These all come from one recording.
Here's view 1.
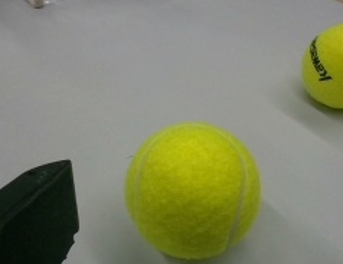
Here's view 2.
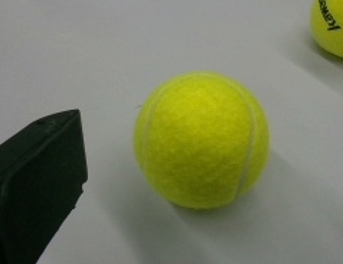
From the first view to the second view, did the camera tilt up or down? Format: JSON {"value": "down"}
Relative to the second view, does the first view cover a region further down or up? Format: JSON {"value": "up"}
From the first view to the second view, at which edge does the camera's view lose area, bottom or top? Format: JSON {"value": "top"}
